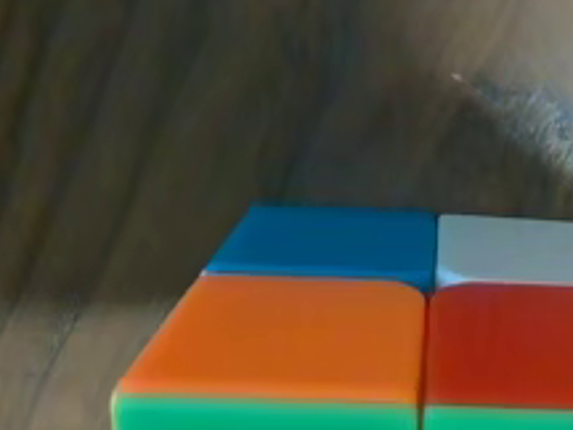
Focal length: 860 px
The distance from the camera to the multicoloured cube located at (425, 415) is 6.8cm.
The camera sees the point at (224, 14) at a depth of 11.0cm.
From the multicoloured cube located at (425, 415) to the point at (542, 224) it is 4.7cm.
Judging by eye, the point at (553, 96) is 10.5cm from the camera.
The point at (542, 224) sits 10.8cm from the camera.
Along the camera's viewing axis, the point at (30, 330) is 12.9cm out.
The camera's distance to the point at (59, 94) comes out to 11.7cm.
